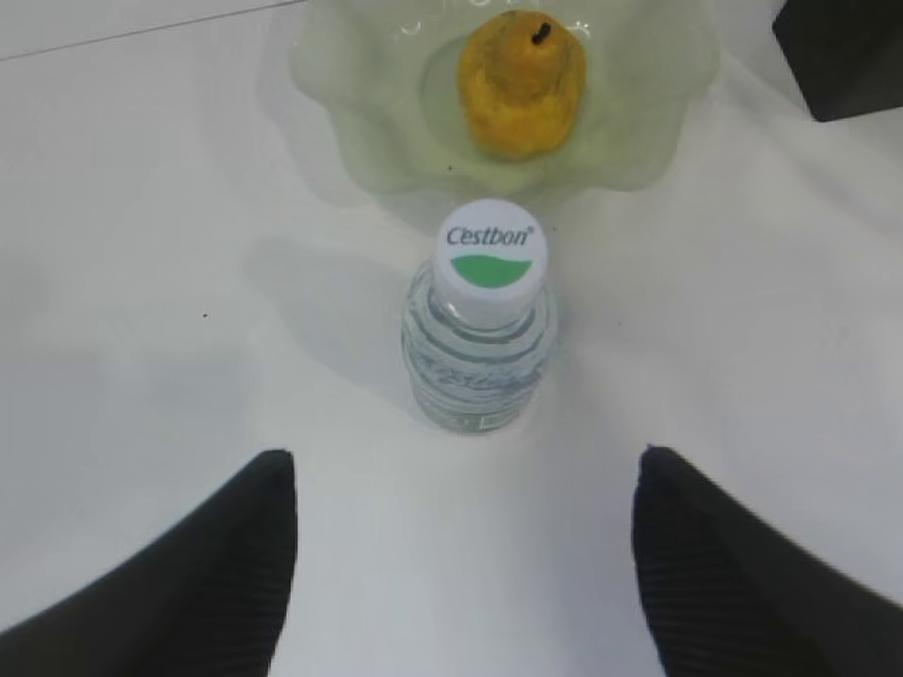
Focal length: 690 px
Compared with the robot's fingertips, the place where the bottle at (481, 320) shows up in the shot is higher.
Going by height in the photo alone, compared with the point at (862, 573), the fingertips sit higher.
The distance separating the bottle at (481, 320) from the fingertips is 8.0 cm.
